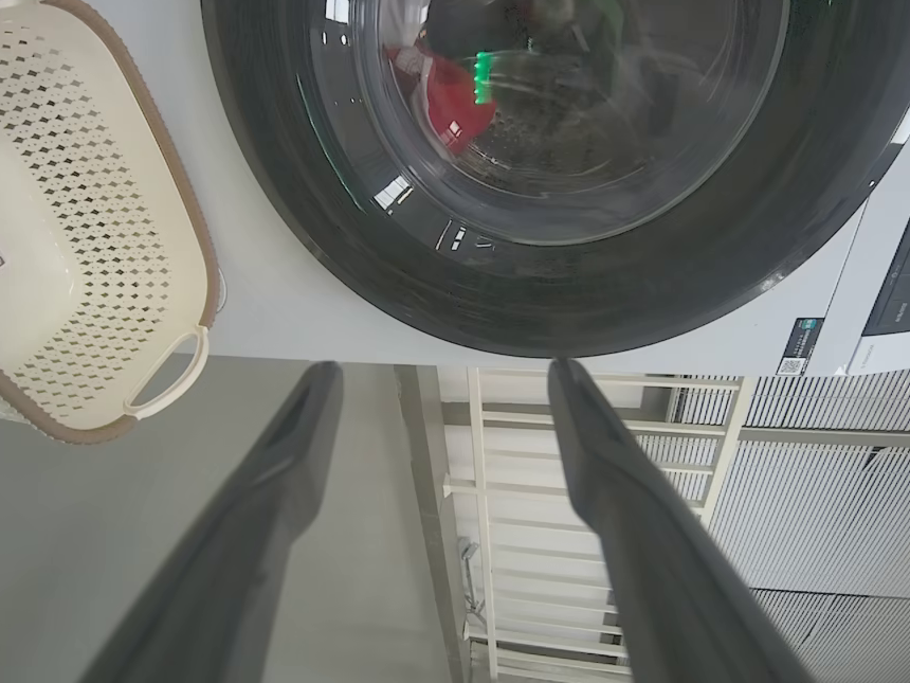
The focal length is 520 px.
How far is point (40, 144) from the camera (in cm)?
41.0
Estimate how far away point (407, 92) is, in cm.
42.3
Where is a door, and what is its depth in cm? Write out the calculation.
Location: (276, 133)
Opposite edges: (238, 139), (889, 139)
Apparent size = 889 - 238 = 651 px
Physical size: about 43.6 cm
Depth = focal length * physical size / apparent size = 520 * 43.6 / 651 = 34.8 cm
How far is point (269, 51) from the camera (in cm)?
36.4
